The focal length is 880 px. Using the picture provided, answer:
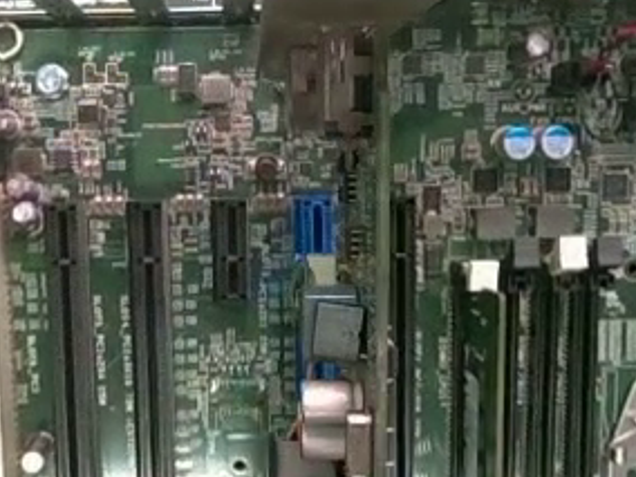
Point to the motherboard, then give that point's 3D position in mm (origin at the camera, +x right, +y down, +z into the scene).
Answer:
(160,97), at (-39, -35, 218)

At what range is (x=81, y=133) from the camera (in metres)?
0.22

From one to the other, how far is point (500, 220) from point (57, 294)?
11.1 centimetres

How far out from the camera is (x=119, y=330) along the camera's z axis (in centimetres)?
22.1

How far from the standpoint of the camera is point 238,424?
225 millimetres

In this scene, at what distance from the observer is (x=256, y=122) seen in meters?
0.22

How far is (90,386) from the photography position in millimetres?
220

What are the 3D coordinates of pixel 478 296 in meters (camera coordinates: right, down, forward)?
(0.040, 0.015, 0.222)

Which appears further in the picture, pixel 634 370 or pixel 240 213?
pixel 634 370

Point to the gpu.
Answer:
(334, 366)

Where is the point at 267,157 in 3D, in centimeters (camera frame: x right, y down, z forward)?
(-1.3, -2.0, 21.9)

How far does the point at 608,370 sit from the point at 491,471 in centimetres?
4.0

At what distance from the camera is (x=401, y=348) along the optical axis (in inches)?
8.93

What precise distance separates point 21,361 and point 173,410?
0.04 metres

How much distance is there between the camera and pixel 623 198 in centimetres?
22.9

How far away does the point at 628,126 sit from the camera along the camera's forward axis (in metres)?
0.23

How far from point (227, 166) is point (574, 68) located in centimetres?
8.6
